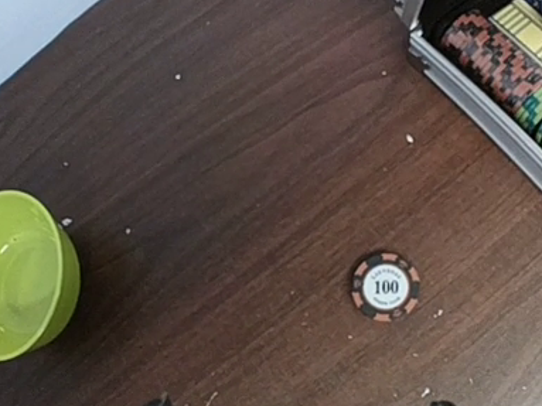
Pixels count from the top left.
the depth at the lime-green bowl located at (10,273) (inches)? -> 12.5in
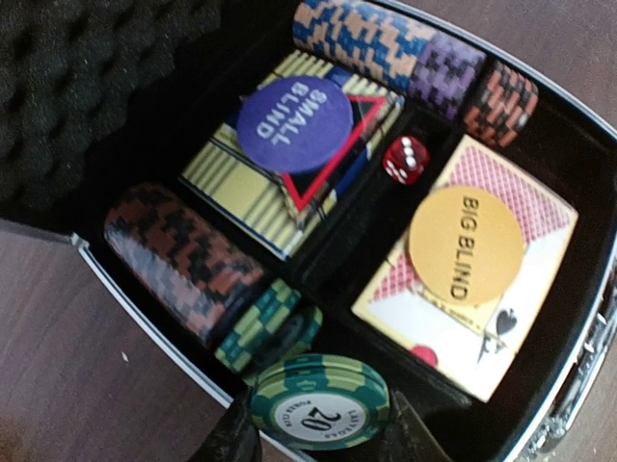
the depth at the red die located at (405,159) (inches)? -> 5.3in
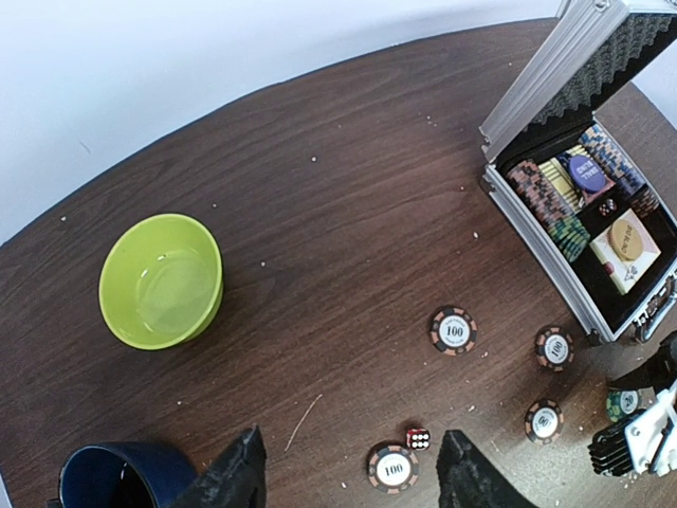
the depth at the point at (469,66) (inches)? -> 16.7in
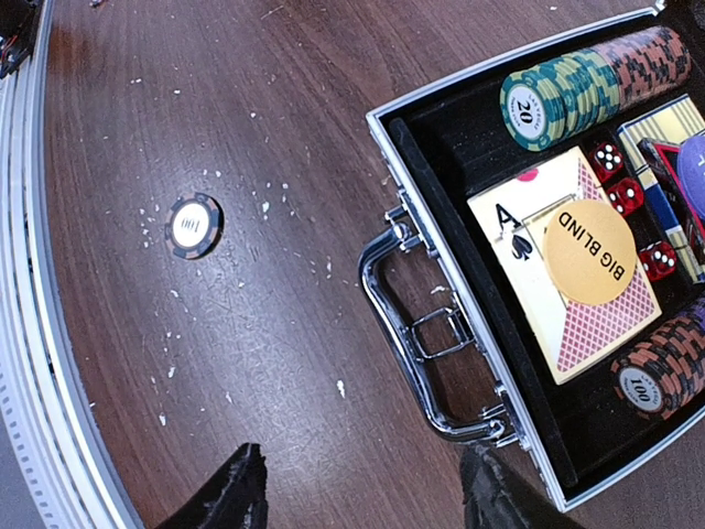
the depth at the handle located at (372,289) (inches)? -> 6.9in
